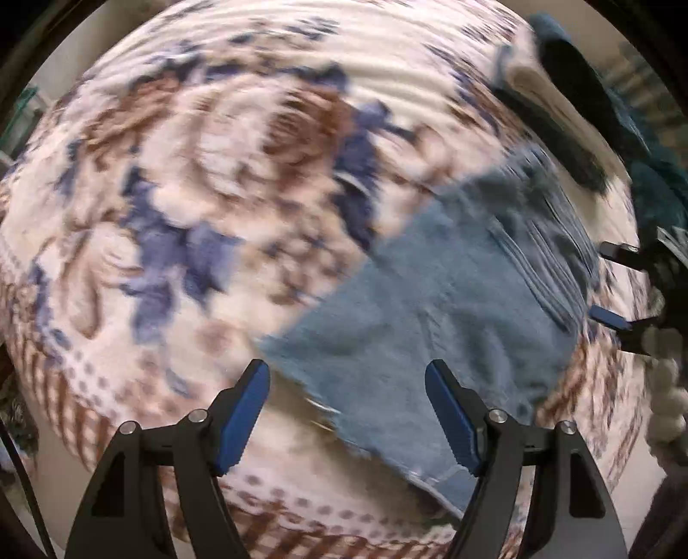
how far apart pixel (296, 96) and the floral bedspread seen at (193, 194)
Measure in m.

0.168

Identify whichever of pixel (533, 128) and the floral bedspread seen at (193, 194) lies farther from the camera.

pixel (533, 128)

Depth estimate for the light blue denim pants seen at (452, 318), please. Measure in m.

0.240

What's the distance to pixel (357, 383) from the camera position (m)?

0.215

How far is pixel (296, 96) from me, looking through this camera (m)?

0.248

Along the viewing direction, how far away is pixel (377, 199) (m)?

0.249

